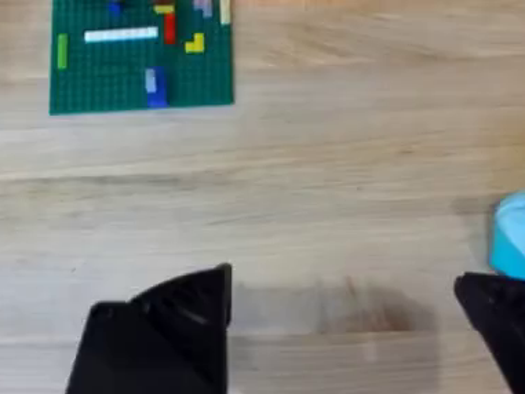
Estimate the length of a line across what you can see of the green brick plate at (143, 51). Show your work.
True size: about 16.7 cm
Edge pixels: (50, 57), (233, 57)
Size in pixels = 233 - 50 = 183 px
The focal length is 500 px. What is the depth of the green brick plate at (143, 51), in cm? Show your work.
Distance from the camera = focal length * true size / size in pixels = 500 * 16.7 / 183 = 45.6 cm
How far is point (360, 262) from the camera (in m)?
0.402
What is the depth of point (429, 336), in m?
0.388
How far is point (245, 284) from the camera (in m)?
0.403
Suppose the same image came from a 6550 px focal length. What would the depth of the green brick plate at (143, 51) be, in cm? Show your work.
Distance from the camera = focal length * true size / size in pixels = 6550 * 16.7 / 183 = 597.7 cm
